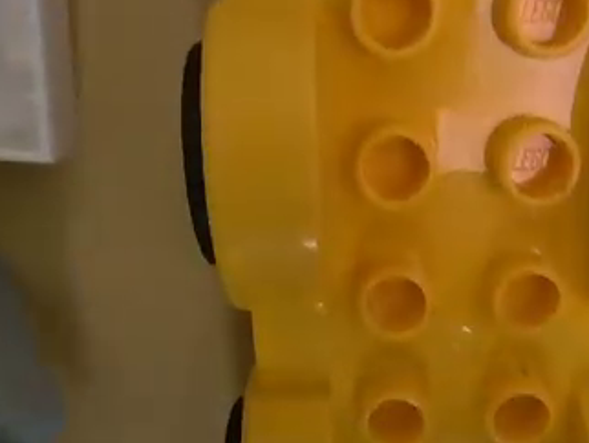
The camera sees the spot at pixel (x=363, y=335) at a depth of 8.7 cm.
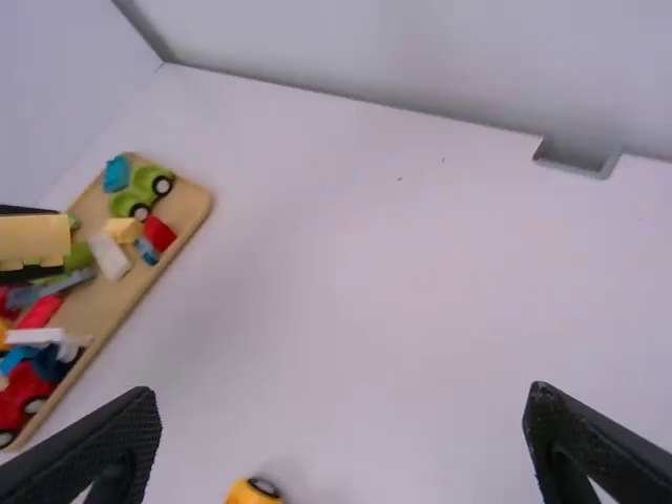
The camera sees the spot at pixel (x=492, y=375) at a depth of 30.6 cm.
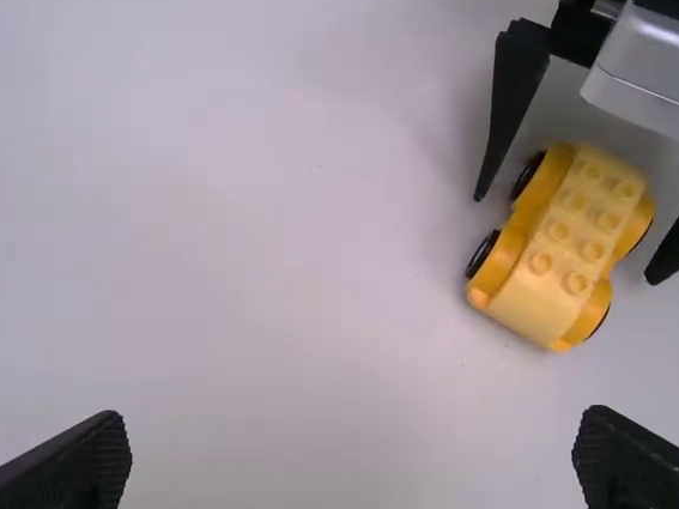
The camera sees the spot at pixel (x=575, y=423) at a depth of 21.5 cm.
